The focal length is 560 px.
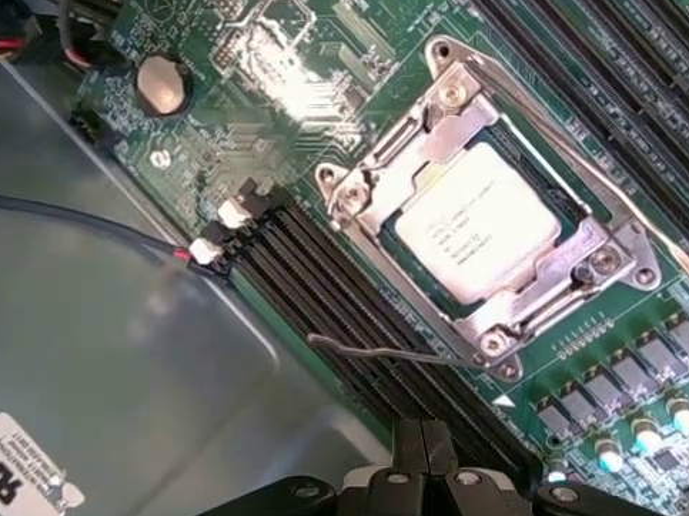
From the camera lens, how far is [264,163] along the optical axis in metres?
0.21

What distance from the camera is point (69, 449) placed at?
0.15 metres

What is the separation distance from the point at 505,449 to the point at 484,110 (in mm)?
124

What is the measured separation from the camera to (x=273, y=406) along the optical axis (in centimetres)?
20.7

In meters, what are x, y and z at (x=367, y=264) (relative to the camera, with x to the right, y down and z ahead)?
(0.009, 0.003, 0.208)

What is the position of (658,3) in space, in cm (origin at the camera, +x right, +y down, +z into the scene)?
(8.6, -7.0, 15.1)

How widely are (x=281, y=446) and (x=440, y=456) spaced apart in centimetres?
8.7

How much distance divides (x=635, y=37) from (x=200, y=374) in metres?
0.17

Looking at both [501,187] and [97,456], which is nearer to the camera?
[97,456]

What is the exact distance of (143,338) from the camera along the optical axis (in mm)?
188

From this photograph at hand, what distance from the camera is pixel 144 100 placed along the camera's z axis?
21.6 centimetres

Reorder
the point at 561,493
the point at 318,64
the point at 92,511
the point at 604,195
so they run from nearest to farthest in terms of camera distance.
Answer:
the point at 561,493
the point at 92,511
the point at 604,195
the point at 318,64

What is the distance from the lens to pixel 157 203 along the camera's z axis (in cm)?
23.8

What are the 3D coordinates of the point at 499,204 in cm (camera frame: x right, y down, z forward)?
(4.9, -1.7, 17.6)

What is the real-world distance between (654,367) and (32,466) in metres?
0.18

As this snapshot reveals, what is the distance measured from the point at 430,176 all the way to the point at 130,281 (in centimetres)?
11.1

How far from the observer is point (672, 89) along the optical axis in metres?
0.15

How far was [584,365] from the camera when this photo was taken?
0.617ft

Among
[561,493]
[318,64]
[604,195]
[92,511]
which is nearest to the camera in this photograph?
[561,493]

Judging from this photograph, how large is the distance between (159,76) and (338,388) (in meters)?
0.14

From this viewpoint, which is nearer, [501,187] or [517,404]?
[501,187]

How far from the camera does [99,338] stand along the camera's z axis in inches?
6.98

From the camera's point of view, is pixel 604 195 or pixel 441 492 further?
pixel 604 195
